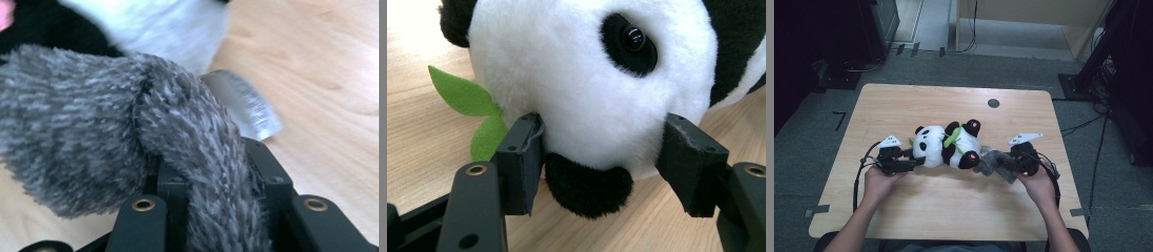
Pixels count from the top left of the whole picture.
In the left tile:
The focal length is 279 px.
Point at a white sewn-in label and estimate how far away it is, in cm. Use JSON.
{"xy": [242, 102], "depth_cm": 19.4}
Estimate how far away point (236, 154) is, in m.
0.08
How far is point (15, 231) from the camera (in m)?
0.19
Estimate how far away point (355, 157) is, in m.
0.19
